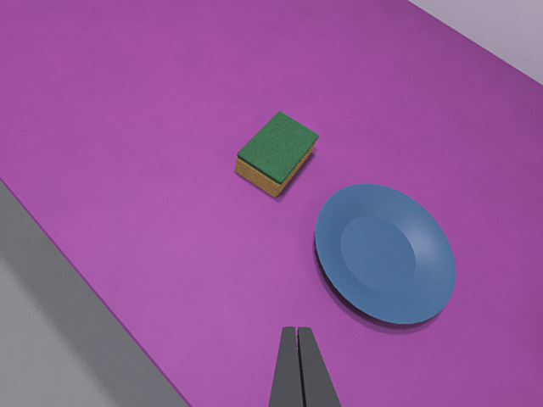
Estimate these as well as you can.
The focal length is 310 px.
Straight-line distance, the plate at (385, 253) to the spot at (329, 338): 11 centimeters.
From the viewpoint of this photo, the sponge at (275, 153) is 34 centimeters away.
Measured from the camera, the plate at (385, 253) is 34 centimeters away.
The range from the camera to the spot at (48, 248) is 103 centimeters.
